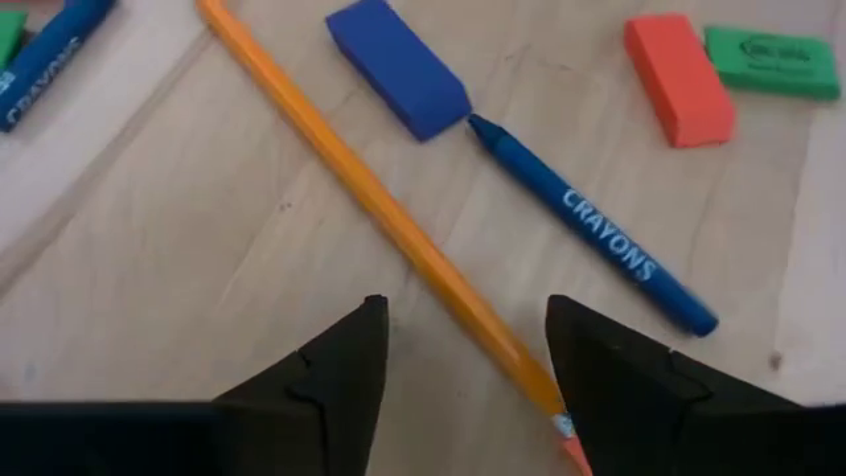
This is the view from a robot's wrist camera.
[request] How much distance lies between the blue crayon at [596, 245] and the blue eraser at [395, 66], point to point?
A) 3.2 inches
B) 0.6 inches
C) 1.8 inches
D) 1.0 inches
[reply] A
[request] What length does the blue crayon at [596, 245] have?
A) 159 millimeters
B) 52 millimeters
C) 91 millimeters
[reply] C
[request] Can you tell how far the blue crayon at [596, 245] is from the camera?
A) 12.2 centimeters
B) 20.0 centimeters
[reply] A
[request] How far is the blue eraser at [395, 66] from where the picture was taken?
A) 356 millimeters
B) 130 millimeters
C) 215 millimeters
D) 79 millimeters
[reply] B
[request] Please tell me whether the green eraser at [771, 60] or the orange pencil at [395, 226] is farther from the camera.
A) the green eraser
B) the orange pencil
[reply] A
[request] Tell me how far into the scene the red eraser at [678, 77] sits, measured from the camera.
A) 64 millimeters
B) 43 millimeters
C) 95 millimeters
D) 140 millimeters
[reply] D
